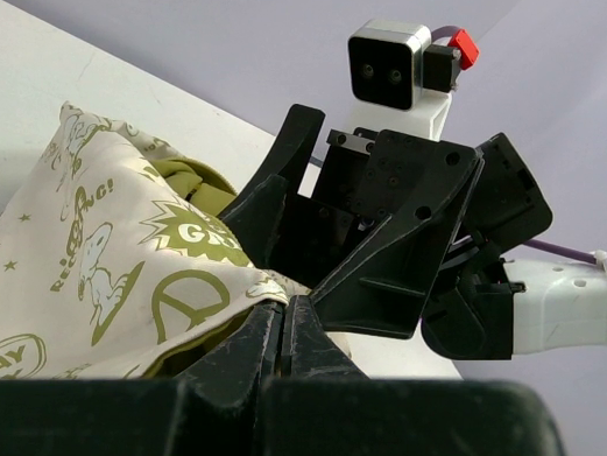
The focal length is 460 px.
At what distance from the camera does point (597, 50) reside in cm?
77.9

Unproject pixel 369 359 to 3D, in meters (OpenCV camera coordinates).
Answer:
(0.084, 0.167, 0.571)

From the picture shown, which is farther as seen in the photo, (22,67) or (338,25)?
(338,25)

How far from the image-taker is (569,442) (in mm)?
704

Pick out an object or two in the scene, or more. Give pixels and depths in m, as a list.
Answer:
- jacket (82,272): 0.187 m

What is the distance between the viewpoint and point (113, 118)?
1.701ft

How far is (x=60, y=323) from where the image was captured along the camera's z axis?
0.602 feet

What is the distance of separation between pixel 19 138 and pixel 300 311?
0.376m

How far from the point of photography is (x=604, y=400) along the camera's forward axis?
2.256 ft

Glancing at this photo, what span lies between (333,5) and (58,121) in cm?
45.7

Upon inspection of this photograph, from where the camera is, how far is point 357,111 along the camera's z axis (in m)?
0.285

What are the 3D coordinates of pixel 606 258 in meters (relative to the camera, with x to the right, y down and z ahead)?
(0.220, 0.022, 0.328)

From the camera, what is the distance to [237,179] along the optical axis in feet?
2.097

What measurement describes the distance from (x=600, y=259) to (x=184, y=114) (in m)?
0.533

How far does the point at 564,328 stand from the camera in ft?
1.052

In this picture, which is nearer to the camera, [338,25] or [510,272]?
[510,272]

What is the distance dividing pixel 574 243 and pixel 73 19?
0.804 meters

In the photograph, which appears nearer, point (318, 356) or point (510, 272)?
point (318, 356)
